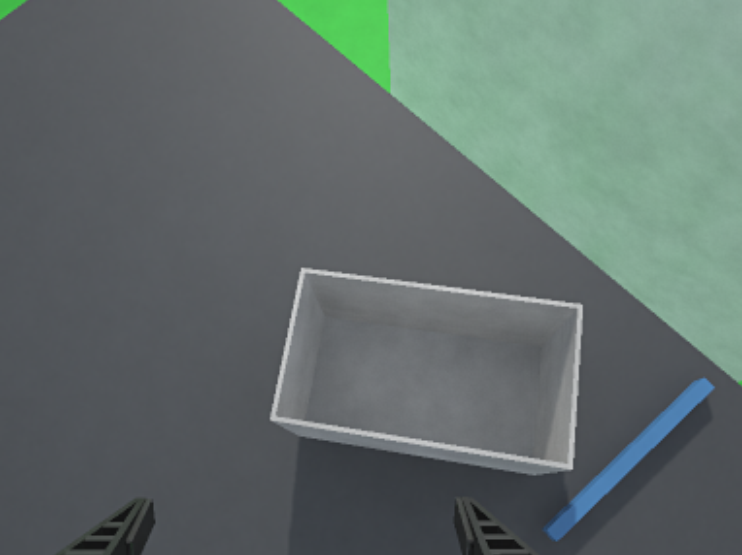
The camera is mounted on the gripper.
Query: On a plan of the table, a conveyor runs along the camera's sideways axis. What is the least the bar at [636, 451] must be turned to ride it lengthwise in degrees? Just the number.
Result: 41
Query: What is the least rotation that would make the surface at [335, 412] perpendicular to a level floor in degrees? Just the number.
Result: 90
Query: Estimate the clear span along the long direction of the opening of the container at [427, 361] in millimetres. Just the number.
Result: 172
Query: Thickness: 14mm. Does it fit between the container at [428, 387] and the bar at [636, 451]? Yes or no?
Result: yes
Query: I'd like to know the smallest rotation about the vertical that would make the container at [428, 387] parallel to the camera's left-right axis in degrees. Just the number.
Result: 9
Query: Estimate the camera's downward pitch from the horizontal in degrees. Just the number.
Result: 69
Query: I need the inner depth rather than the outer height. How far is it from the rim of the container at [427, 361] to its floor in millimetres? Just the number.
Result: 101
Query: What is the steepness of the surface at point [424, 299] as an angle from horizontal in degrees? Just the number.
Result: 90
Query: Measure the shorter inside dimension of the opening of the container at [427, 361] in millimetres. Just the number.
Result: 94
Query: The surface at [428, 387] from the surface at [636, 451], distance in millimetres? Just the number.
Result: 153
